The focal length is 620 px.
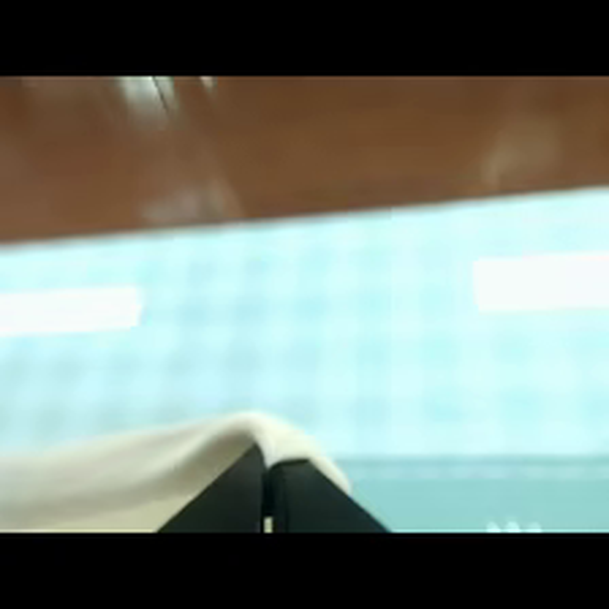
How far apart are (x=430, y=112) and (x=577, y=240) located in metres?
0.29

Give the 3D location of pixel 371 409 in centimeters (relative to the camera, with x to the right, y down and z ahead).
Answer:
(11.7, 7.7, 68.1)

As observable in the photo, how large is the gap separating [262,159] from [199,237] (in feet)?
0.51

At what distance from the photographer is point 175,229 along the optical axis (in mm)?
891

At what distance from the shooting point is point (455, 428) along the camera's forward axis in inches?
25.57

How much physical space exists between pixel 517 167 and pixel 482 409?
0.35 metres

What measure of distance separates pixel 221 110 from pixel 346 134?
213 mm

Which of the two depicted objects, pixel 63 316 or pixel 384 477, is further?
pixel 63 316

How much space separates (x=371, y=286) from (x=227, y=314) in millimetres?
184

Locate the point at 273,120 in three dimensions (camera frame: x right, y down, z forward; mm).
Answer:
(14, -332, 946)

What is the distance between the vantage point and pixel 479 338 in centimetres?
70.2

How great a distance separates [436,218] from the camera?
0.80 m

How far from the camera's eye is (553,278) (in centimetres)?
72.1

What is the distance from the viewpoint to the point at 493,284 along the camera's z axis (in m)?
0.73

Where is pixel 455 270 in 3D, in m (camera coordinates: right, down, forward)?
(0.232, -0.084, 0.756)

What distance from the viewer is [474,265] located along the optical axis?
2.473 ft

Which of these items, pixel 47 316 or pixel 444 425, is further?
pixel 47 316

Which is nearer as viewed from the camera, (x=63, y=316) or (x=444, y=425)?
(x=444, y=425)

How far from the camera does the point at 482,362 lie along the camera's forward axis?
2.246 ft

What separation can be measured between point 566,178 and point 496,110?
0.15 meters

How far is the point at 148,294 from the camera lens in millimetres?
840
